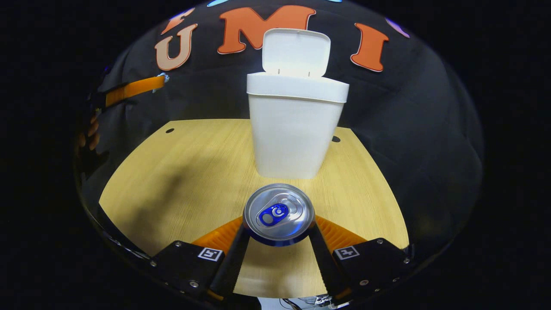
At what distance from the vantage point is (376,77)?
0.353 meters

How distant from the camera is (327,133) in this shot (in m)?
0.232

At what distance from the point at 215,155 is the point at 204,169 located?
0.069 m

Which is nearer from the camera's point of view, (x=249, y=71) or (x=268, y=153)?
(x=268, y=153)

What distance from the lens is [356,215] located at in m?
0.238

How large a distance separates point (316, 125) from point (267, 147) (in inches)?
4.09

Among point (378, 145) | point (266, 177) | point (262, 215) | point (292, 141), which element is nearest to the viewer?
point (262, 215)

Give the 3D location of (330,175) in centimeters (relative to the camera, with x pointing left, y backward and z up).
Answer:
(-14.3, -34.1, -5.2)

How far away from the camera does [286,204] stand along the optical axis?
98 millimetres

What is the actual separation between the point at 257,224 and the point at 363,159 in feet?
1.497

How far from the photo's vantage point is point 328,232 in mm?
94

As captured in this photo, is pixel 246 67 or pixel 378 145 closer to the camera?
pixel 246 67

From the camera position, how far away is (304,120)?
0.215 meters

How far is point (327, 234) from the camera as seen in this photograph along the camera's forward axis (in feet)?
0.301

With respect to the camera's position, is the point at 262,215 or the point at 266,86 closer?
the point at 262,215

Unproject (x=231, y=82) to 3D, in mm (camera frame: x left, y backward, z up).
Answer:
(186, -468, 362)

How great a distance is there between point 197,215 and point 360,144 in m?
0.614

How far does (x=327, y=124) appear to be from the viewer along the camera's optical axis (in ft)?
0.710

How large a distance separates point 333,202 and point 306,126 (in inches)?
7.48

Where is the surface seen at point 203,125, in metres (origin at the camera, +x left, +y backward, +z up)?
(0.328, -0.543, 0.169)

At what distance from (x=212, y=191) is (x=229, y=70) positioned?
50.9cm

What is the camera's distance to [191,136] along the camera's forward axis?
460 millimetres

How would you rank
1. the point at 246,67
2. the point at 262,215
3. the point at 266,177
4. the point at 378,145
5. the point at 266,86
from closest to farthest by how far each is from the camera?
the point at 262,215 → the point at 266,86 → the point at 266,177 → the point at 246,67 → the point at 378,145
